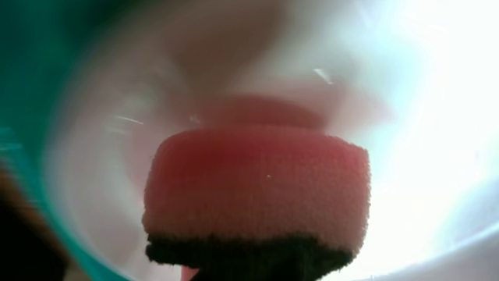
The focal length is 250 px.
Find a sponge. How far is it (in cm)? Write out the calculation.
Pixel: (257, 194)
Edge pixels: (145, 202), (368, 202)
Apparent size = 368 - 145 = 223 px
Real size ≈ 6.1 cm
Distance = focal length * real size / apparent size = 250 * 6.1 / 223 = 6.8 cm
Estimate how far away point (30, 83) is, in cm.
7.4
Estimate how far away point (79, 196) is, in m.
0.100
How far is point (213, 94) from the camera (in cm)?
7.3
